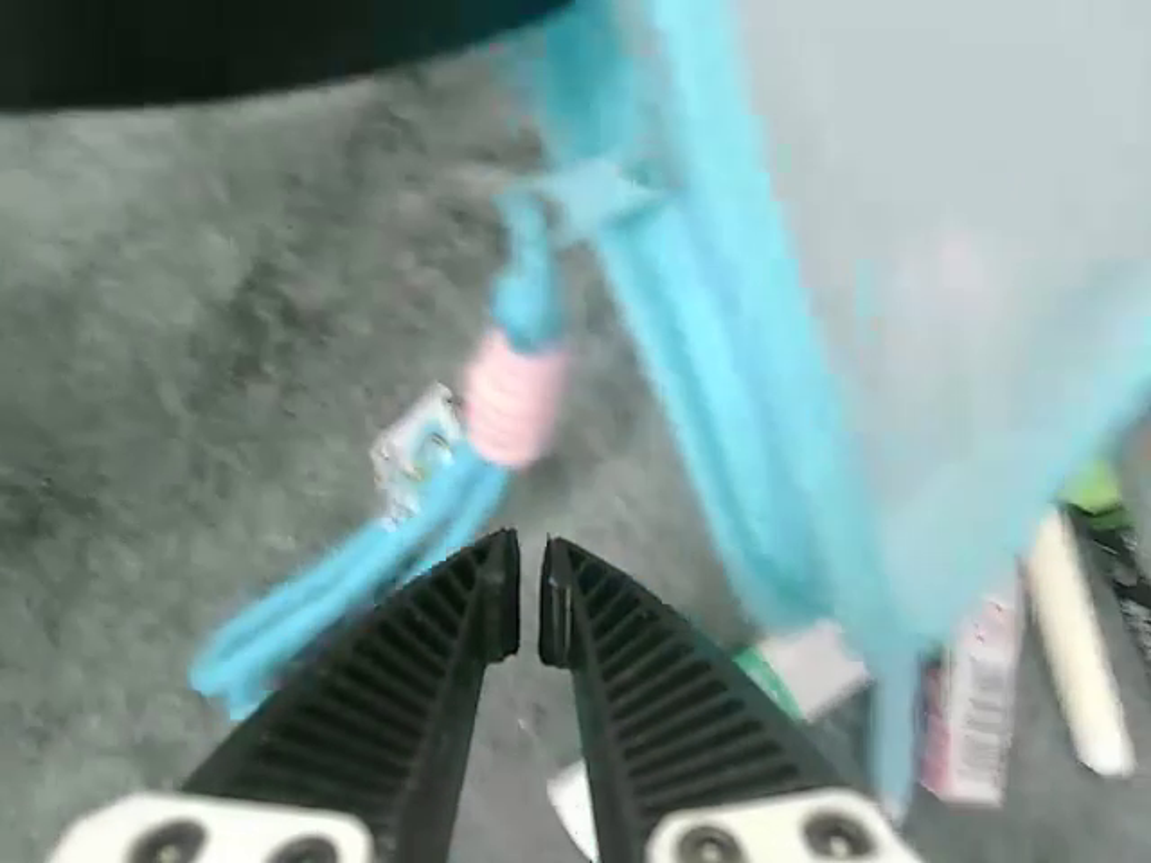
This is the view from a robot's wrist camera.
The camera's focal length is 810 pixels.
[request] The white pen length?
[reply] I'd guess 6.8 centimeters.
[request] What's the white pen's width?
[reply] 1.5 centimeters, roughly.
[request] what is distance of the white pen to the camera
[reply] 20.8 centimeters.
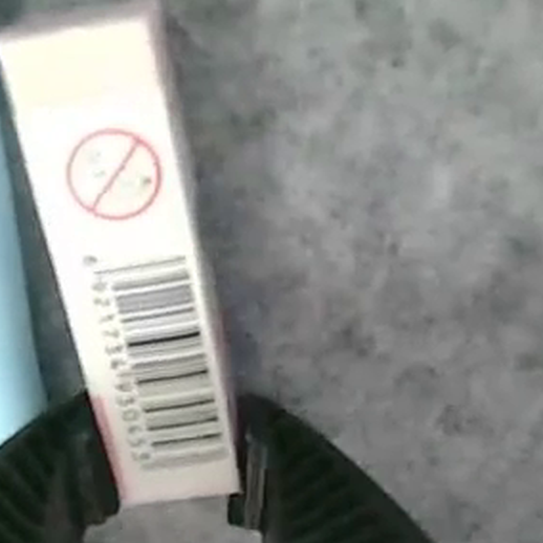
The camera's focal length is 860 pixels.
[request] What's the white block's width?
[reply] 1.7 centimeters, roughly.
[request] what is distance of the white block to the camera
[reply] 9.9 centimeters.
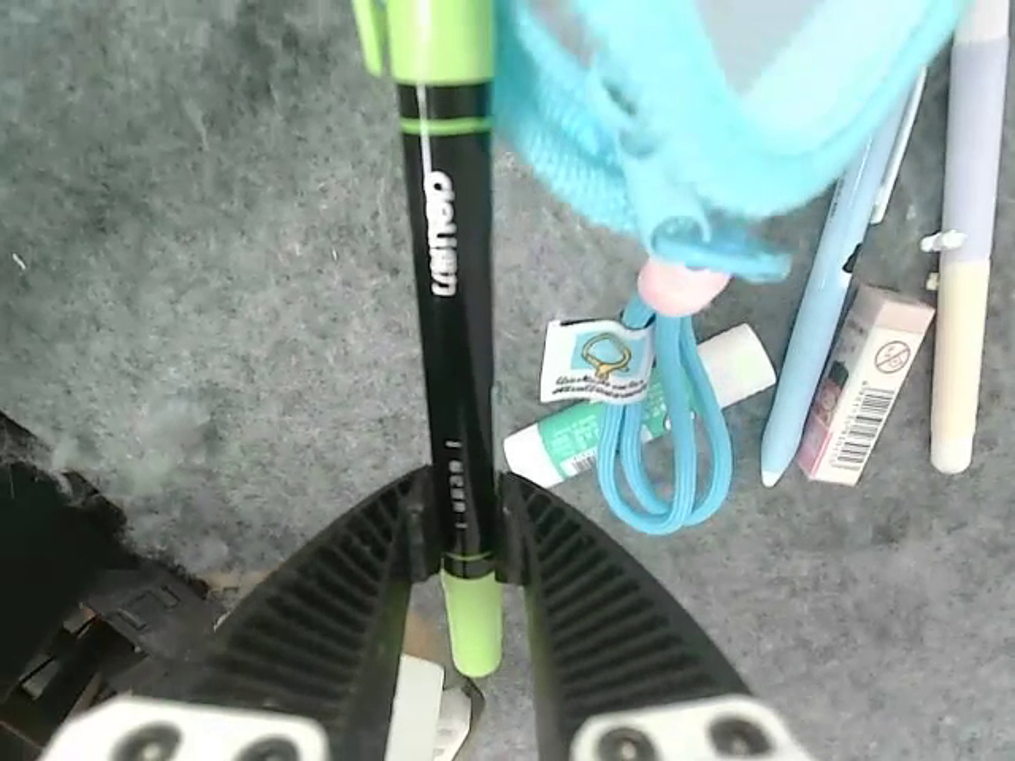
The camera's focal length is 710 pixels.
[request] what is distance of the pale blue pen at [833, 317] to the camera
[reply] 20.4 centimeters.
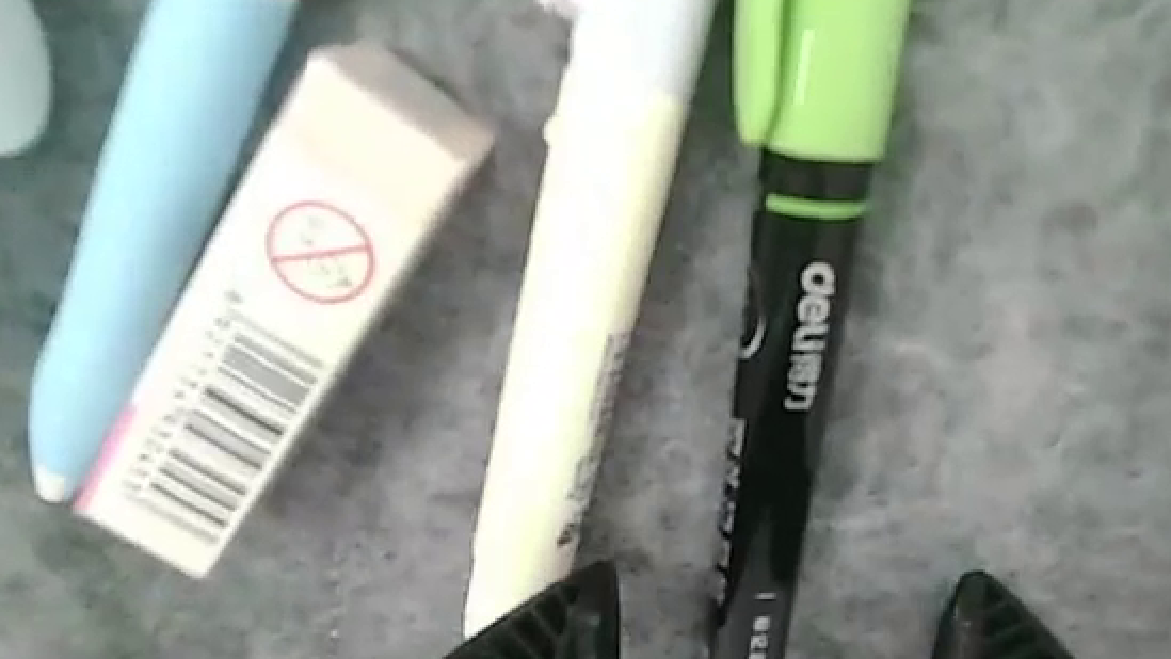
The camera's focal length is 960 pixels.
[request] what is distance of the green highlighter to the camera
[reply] 10.6 centimeters.
